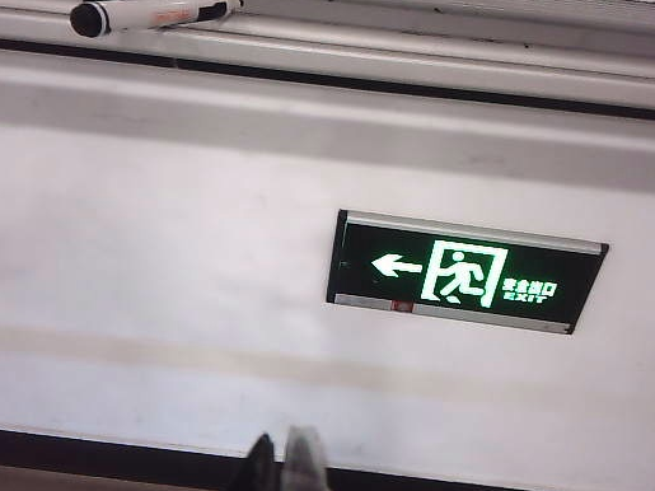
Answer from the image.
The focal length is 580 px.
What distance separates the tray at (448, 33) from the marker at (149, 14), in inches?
approx 7.1 in

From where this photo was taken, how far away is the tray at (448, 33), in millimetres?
Roughly 360 mm.

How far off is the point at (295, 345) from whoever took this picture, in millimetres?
It's about 860 mm away.

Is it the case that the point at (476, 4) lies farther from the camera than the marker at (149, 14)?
yep

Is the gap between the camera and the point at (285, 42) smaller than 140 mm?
nope

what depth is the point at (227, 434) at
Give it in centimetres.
Close to 102.9 cm.

